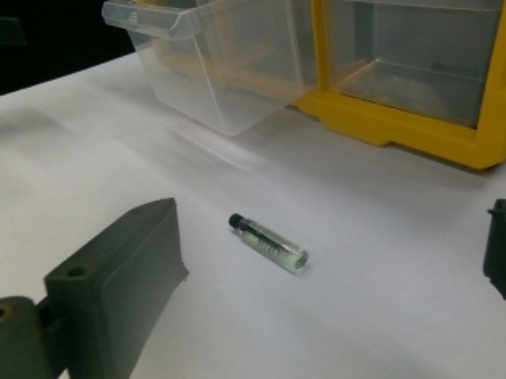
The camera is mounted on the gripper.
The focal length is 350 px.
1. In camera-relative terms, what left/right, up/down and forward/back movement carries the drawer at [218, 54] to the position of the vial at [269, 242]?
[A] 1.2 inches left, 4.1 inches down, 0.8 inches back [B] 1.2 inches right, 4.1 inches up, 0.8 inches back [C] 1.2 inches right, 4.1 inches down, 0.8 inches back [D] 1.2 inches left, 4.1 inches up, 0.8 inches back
[C]
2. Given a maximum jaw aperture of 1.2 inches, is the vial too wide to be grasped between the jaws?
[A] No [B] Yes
[A]
